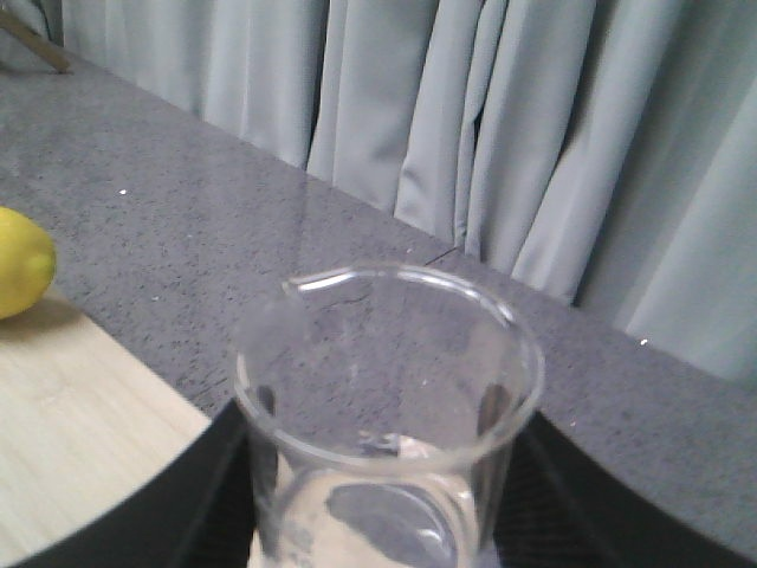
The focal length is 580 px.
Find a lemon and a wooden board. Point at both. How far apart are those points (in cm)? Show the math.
Lemon: at (27, 249), depth ≈ 30.6 cm
Wooden board: at (92, 423), depth ≈ 28.4 cm
Difference in the image plane ≈ 9.6 cm
Depth difference = 30.6 - 28.4 = 2.2 cm
Total distance = sqrt(difference in the image plane^2 + depth difference^2) = sqrt(9.6^2 + 2.2^2) = 9.8 cm
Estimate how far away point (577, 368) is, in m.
0.436
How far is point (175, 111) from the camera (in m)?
0.735
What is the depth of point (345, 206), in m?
0.600
